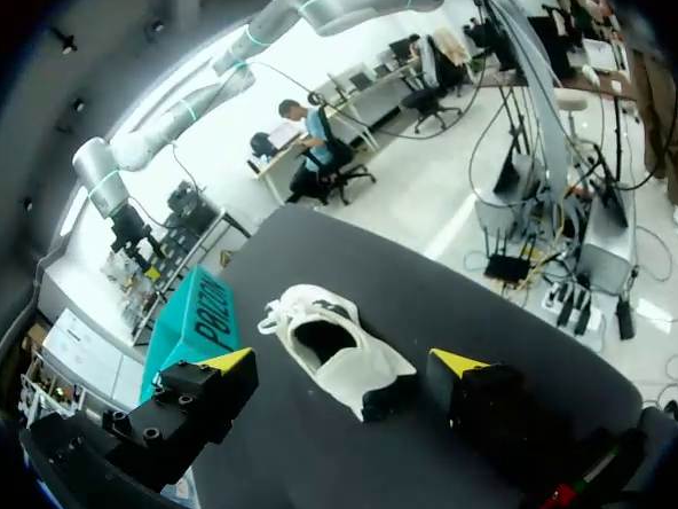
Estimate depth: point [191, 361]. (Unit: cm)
38.8
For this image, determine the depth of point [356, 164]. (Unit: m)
3.022
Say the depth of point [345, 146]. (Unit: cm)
224.4
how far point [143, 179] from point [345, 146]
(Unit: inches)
102.4
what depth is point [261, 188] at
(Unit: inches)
122.2
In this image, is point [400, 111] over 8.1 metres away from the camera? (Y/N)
N.
